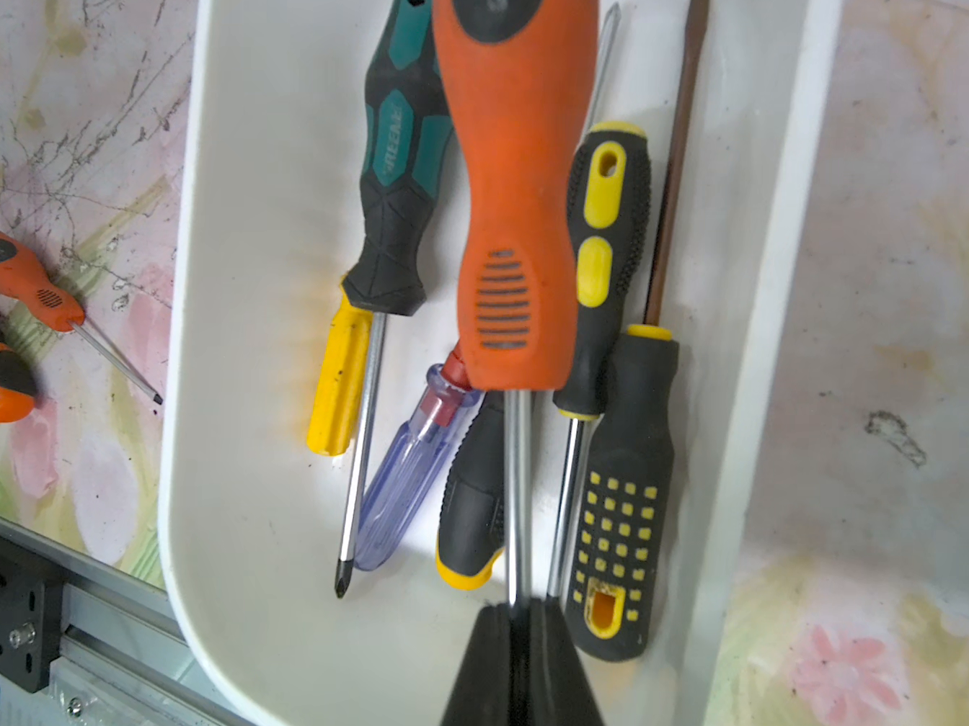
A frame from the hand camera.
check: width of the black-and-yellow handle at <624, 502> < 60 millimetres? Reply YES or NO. YES
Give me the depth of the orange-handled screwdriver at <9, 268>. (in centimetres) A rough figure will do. about 27 centimetres
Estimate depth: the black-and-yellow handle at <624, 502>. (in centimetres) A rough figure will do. about 14 centimetres
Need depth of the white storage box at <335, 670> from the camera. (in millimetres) about 158 millimetres
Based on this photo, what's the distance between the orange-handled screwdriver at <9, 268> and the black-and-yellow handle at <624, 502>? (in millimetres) about 345 millimetres
